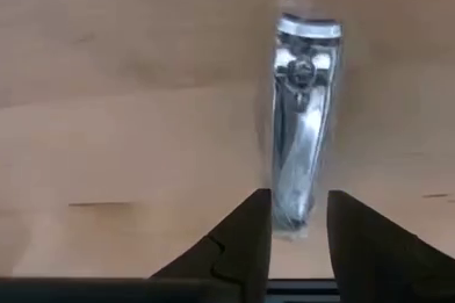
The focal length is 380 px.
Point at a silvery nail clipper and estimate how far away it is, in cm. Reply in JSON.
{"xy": [298, 165], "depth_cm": 11.0}
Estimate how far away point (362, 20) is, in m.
0.088
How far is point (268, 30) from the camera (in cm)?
9.2
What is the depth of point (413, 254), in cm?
6.8
